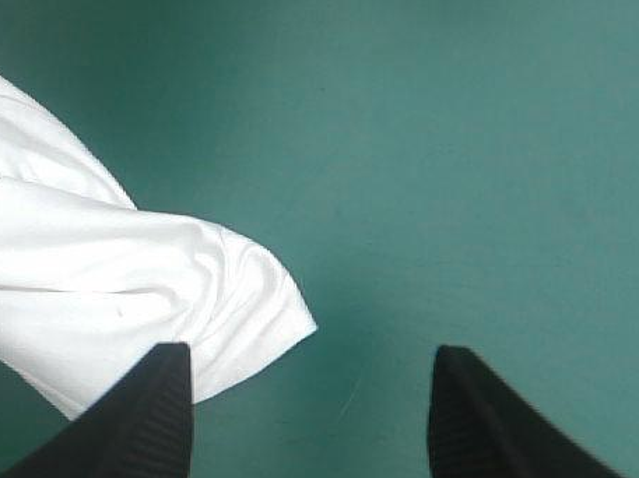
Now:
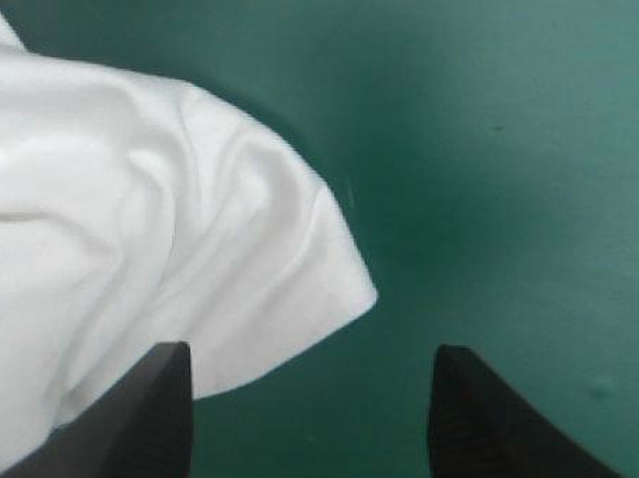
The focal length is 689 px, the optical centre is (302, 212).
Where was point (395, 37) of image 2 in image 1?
[318, 203]
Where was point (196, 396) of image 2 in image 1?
[224, 392]
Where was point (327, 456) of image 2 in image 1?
[297, 430]
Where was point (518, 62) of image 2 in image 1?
[374, 211]
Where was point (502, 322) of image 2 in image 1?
[382, 339]
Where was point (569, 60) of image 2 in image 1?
[397, 210]
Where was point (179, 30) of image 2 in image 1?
[219, 203]
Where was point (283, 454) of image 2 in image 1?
[272, 431]
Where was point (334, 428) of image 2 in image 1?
[300, 411]
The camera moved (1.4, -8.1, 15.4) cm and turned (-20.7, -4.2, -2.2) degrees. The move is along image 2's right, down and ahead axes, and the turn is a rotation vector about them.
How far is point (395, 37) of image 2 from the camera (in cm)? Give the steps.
In image 1: (318, 203)
Lens distortion: small
Without the rotation = (318, 203) rotated by (20.7, 4.2, 2.2) degrees = (378, -58)
Shift in y = -58 - 37 = -95 px
Pixels from centre = -58 - 212 = -270 px
Depth = (focal length · move down - pixels from centre · move ahead) / shift = (689 · (-8.1) - (-270) · 15.4) / (-95) = (-5580.9 - (-4158)) / (-95) = -1422.9 / (-95) = 15.0 cm
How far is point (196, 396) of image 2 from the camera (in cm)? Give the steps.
In image 1: (224, 392)
Lens distortion: small
Without the rotation = (224, 392) rotated by (20.7, 4.2, 2.2) degrees = (275, 136)
Shift in y = 136 - 396 = -260 px
Pixels from centre = 136 - 212 = -76 px
Depth = (focal length · move down - pixels from centre · move ahead) / shift = (689 · (-8.1) - (-76) · 15.4) / (-260) = (-5580.9 - (-1170.4)) / (-260) = -4410.5 / (-260) = 17.0 cm
